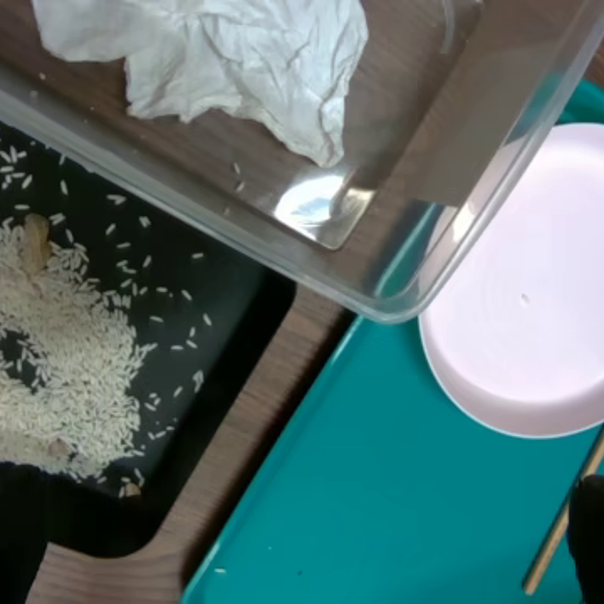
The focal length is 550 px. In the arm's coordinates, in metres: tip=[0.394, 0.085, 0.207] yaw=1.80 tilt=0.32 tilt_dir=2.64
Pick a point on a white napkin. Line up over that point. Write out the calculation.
White napkin: pixel (252, 57)
Spot straight below the gripper: (226, 282)
Offset right in the image ~ 0.014 m
Offset up in the image ~ 0.113 m
Image right, in the arm's axes = (cos(yaw), sin(yaw)) = (cos(1.80), sin(1.80)) = (-0.227, 0.974)
Image up, in the arm's axes = (-sin(yaw), cos(yaw)) = (-0.974, -0.227)
Move = offset right * image right + offset up * image up = 0.014 * (-0.227, 0.974) + 0.113 * (-0.974, -0.227) = (-0.113, -0.012) m
Target = tip + move = (0.394, 0.085) + (-0.113, -0.012) = (0.281, 0.073) m
Distance to move = sqrt((-0.113)**2 + (-0.012)**2) = 0.114 m
Lined up to begin with (within 0.02 m)? 0.114 >= 0.02, so no
